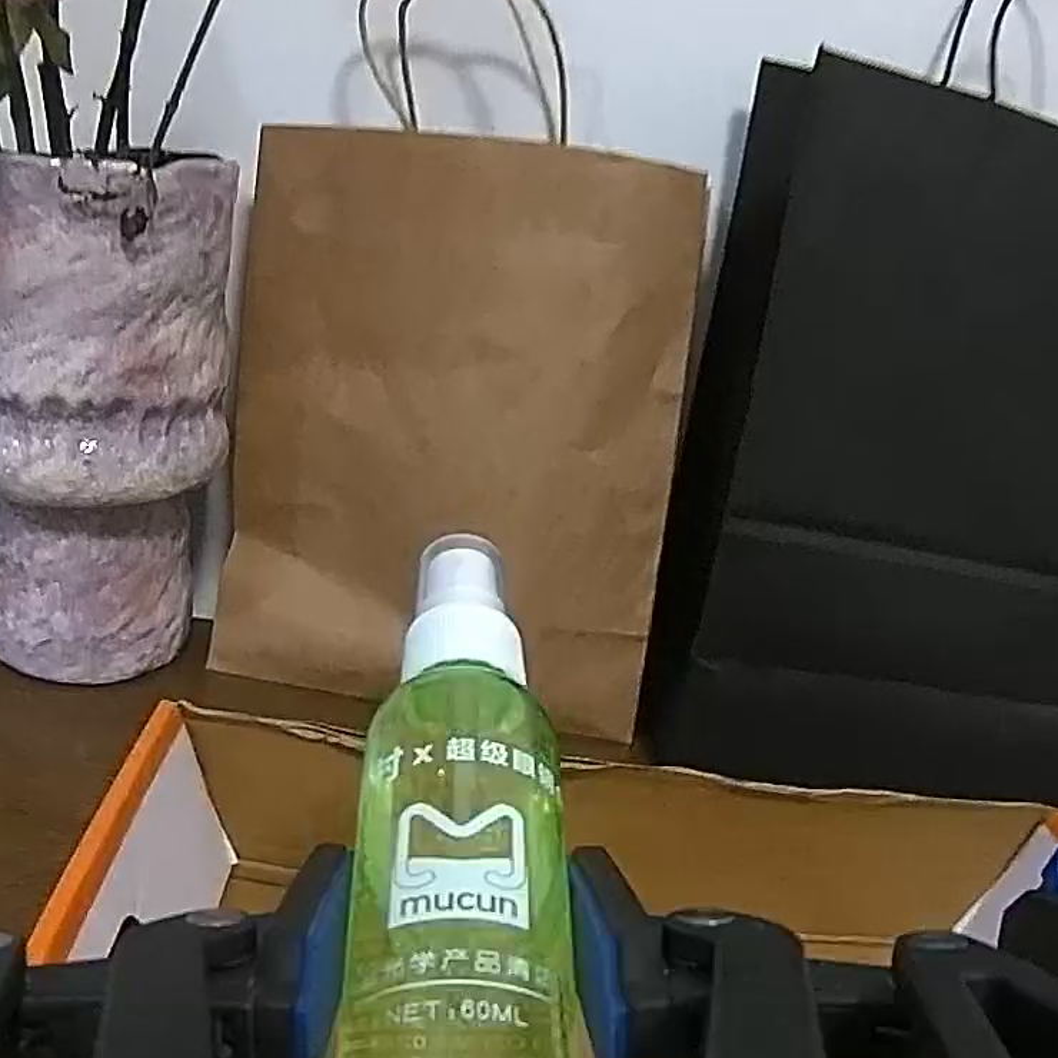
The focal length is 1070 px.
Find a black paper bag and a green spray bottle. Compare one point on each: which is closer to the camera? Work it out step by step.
Black paper bag: at (968, 453), depth: about 41.5 cm
Green spray bottle: at (461, 871), depth: about 13.2 cm
Compare the depths: 13.2 < 41.5
Closer: green spray bottle
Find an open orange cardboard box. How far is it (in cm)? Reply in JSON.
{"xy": [127, 814], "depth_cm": 28.8}
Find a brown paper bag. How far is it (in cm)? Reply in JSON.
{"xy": [453, 426], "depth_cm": 46.6}
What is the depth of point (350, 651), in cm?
49.8
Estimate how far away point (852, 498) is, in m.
0.426
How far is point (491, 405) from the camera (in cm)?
46.1
